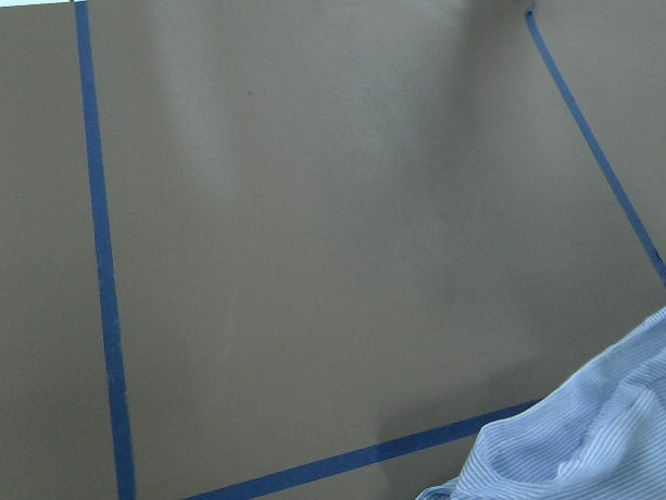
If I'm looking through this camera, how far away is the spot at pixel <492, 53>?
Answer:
about 0.459 m
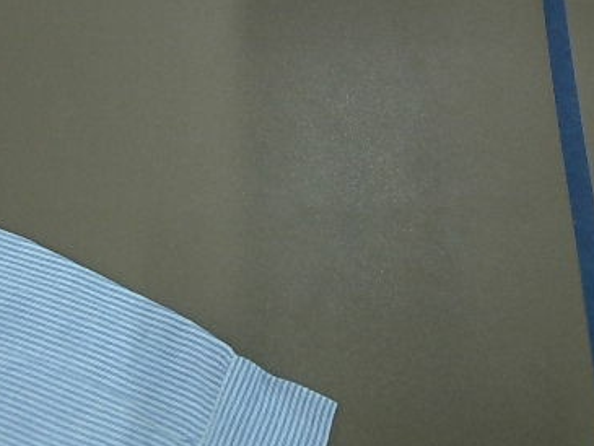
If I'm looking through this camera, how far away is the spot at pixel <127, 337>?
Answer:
about 0.297 m
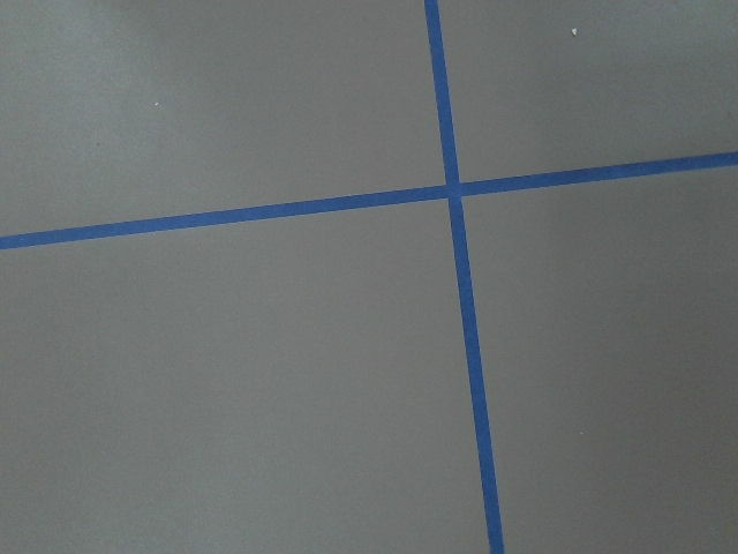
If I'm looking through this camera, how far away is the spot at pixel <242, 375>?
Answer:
about 0.395 m
